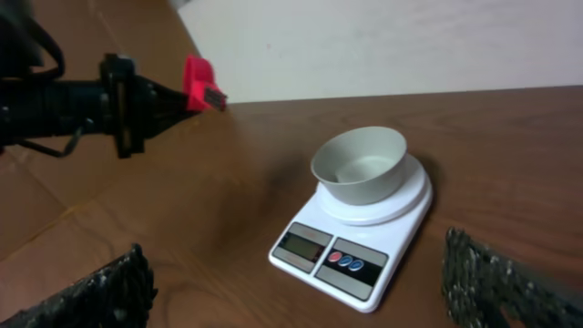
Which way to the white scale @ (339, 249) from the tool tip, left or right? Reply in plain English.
For alignment with the white scale @ (339, 249), the direction of travel is right.
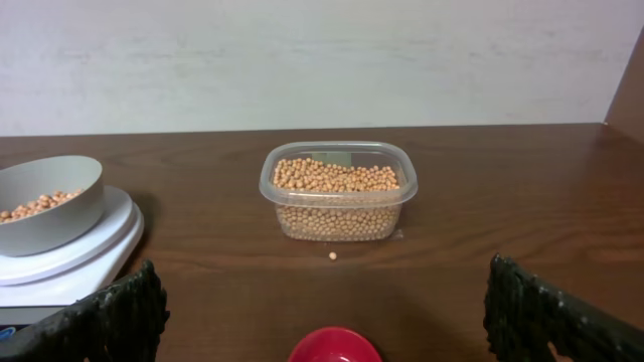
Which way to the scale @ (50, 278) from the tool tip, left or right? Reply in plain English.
For alignment with the scale @ (50, 278), the direction of travel is left.
